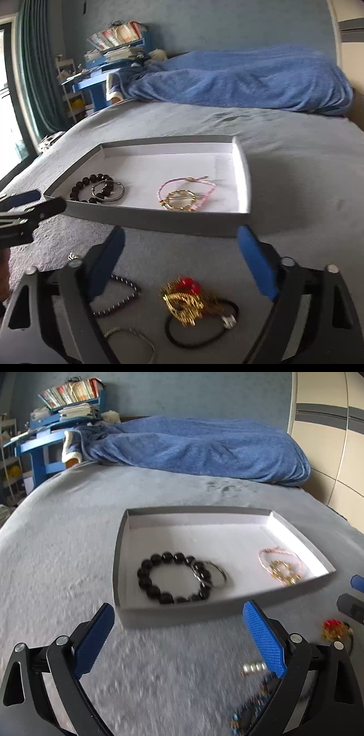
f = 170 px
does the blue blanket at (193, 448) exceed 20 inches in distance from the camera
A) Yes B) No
A) Yes
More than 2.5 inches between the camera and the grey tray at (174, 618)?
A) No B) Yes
B) Yes
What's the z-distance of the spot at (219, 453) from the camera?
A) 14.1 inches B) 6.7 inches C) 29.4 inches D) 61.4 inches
C) 29.4 inches
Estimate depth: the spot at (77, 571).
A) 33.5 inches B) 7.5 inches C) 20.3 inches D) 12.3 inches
B) 7.5 inches
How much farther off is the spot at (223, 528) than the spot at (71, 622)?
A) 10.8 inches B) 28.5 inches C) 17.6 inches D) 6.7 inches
D) 6.7 inches
